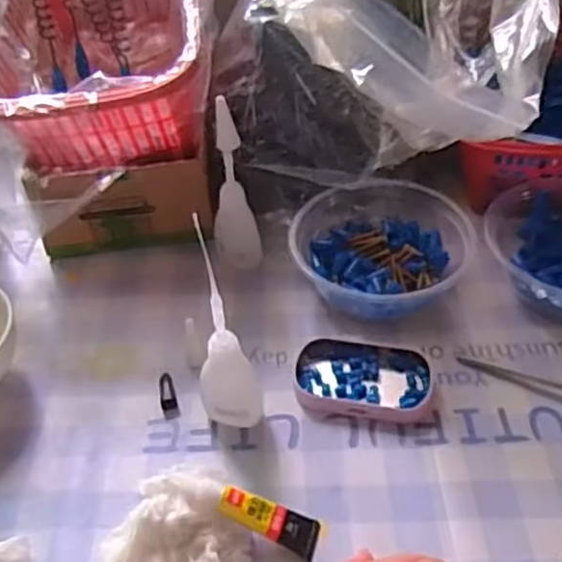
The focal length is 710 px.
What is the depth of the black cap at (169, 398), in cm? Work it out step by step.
Endpoints: (164, 372), (171, 419)
Actual span ≈ 2.8 cm
Span in pixels = √((171 - 164)² + (419 - 372)²) = 48 px
Distance = focal length × actual span / span in pixels = 710 × 2.8 / 48 = 41.4 cm
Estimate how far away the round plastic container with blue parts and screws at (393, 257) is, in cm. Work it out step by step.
Endpoints: (288, 247), (475, 247)
Actual span ≈ 12.5 cm
Span in pixels = 475 - 288 = 187 px
Distance = focal length × actual span / span in pixels = 710 × 12.5 / 187 = 47.5 cm
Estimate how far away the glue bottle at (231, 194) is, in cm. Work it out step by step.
Endpoints: (216, 95), (251, 268)
Actual span ≈ 11.6 cm
Span in pixels = √((251 - 216)² + (268 - 95)²) = 177 px
Distance = focal length × actual span / span in pixels = 710 × 11.6 / 177 = 46.5 cm
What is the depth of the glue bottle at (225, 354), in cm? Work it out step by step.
Endpoints: (192, 214), (256, 425)
Actual span ≈ 11.2 cm
Span in pixels = √((256 - 192)² + (425 - 214)²) = 220 px
Distance = focal length × actual span / span in pixels = 710 × 11.2 / 220 = 36.1 cm
